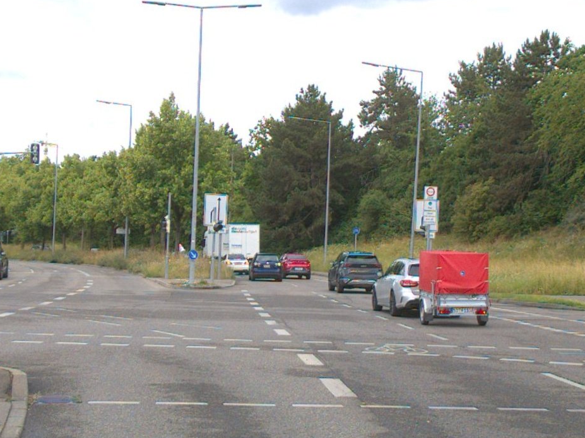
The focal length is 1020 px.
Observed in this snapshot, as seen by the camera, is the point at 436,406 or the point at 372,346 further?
the point at 372,346

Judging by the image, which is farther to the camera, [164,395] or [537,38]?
[537,38]

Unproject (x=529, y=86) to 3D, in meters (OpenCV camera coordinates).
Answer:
(16.78, -8.95, 73.41)

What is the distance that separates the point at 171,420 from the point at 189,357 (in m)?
5.43

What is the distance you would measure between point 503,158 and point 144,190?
26007 mm

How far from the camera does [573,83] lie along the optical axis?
60.7m

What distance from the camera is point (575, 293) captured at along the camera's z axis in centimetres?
3930

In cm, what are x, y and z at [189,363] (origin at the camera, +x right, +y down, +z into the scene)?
(-139, 185, 1359)

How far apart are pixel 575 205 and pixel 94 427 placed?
2372 inches

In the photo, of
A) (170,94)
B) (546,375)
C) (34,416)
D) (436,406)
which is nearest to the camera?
(34,416)

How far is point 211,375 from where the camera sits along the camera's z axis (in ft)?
40.2

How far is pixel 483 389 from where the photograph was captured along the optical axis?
1173cm

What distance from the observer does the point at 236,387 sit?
1119cm

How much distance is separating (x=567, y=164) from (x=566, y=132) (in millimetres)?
4079

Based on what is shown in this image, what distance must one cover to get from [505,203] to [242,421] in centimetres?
6421

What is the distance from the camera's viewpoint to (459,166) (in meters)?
80.5

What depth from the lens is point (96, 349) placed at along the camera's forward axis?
1522 cm

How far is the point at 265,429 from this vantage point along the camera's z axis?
8.70m

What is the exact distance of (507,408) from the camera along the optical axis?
1020 cm

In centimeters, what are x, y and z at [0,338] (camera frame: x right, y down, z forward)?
(-486, 190, 1675)

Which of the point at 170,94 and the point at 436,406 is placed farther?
the point at 170,94

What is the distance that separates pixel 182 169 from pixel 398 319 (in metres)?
39.4

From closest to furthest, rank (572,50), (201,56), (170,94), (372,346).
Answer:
(372,346) < (201,56) < (170,94) < (572,50)
